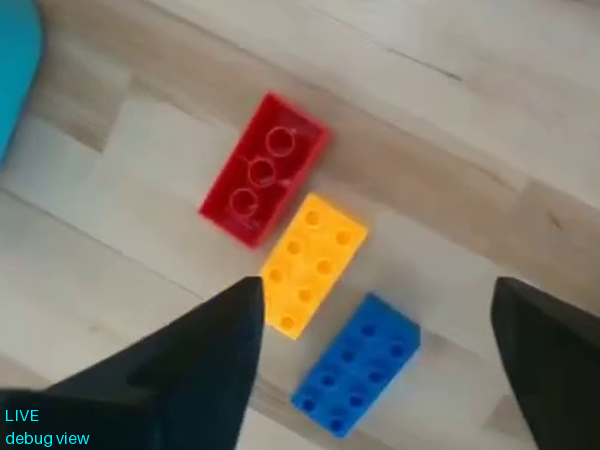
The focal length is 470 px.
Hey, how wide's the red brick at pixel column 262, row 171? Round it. 4 centimetres wide.
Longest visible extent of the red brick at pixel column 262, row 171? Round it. Approximately 7 centimetres.
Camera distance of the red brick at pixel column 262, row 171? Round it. Its depth is about 22 centimetres.
